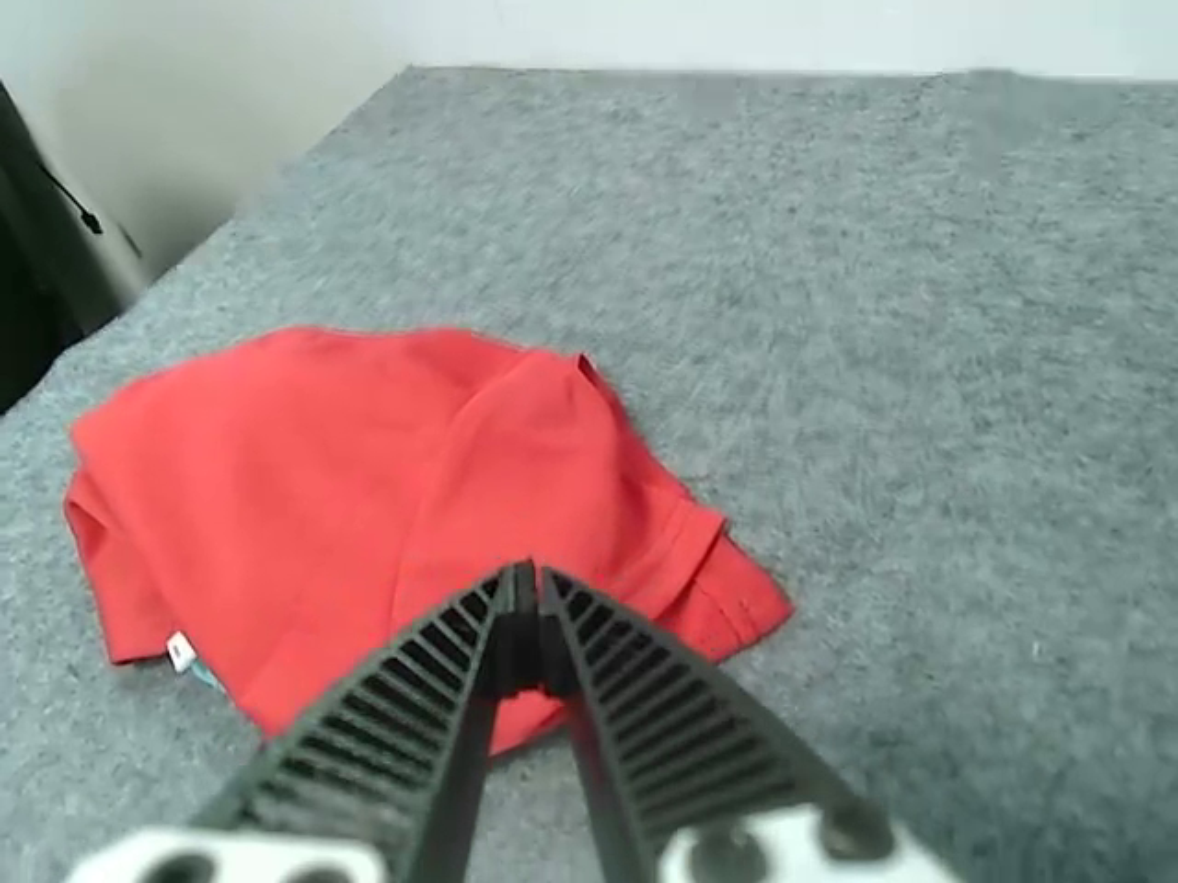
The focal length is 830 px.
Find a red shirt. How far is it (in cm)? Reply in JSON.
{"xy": [297, 488], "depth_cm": 26.2}
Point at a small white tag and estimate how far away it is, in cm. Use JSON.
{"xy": [181, 653], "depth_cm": 26.5}
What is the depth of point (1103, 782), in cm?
20.3
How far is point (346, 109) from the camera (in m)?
0.640
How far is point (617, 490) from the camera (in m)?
0.262
